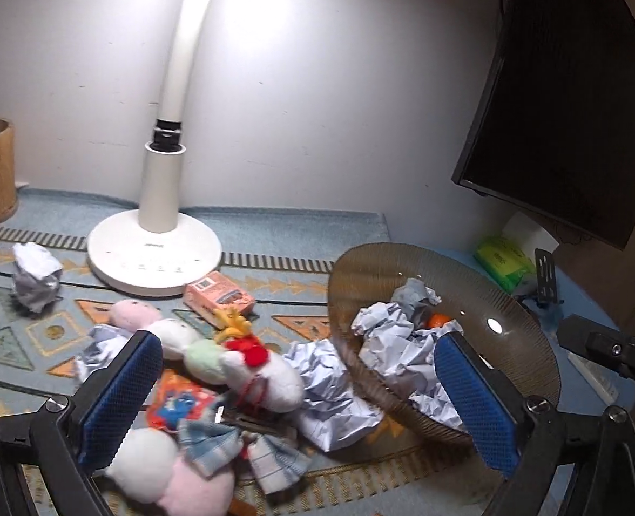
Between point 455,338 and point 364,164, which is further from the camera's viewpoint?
point 364,164

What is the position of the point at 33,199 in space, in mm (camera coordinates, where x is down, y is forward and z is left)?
(-76, 337, 400)

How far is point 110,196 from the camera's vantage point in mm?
390

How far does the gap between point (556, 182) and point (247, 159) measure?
0.53 metres

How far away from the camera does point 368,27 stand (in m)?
0.36

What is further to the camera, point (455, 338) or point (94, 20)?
point (94, 20)

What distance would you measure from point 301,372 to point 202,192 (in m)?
0.31

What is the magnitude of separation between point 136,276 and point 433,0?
0.53 meters

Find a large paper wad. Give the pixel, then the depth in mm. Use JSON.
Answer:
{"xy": [326, 391], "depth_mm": 228}

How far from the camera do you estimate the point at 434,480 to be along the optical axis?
220 millimetres

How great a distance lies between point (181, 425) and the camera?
170 millimetres

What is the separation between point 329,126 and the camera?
43.2cm

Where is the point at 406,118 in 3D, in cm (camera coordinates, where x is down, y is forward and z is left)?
(-20.7, 45.5, -13.6)

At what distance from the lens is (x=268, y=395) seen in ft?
0.62

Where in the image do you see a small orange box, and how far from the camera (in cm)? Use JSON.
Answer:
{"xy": [218, 299], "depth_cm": 30.2}

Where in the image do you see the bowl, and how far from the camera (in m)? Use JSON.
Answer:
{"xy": [515, 310], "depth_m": 0.359}

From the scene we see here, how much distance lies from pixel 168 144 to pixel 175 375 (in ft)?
0.79

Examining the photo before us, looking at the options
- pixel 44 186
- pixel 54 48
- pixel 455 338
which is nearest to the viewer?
pixel 455 338

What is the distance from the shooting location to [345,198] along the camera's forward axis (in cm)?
50.6

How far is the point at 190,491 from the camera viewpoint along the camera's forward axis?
14.8 cm
